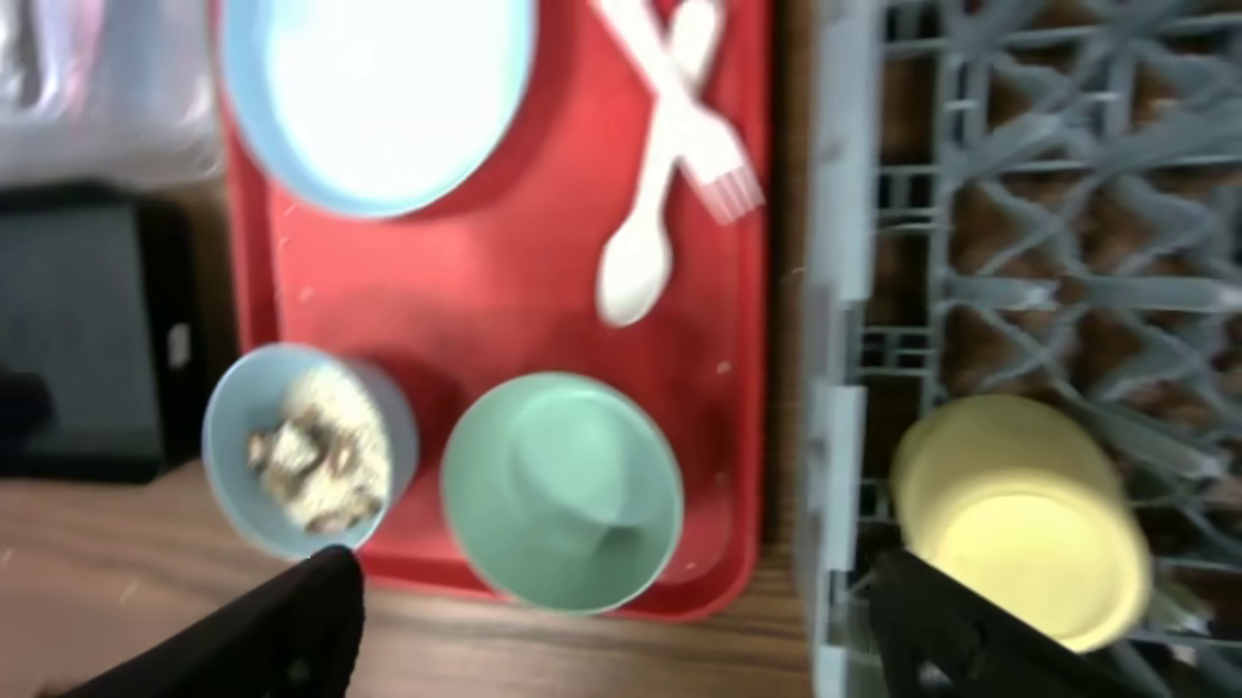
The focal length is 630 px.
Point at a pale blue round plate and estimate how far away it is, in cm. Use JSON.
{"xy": [377, 84], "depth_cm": 34.2}
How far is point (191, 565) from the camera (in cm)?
42.5
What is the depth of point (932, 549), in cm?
19.1
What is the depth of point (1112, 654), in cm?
27.2
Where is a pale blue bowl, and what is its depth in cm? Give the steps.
Position in the image: (247, 398)
Edges: (204, 425), (407, 484)
Size in pixels = sqrt((407 - 204)^2 + (484 - 425)^2) = 211 px
Real size: about 11.7 cm
Depth = focal length * real size / size in pixels = 630 * 11.7 / 211 = 34.9 cm
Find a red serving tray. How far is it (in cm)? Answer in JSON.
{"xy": [447, 291], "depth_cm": 35.1}
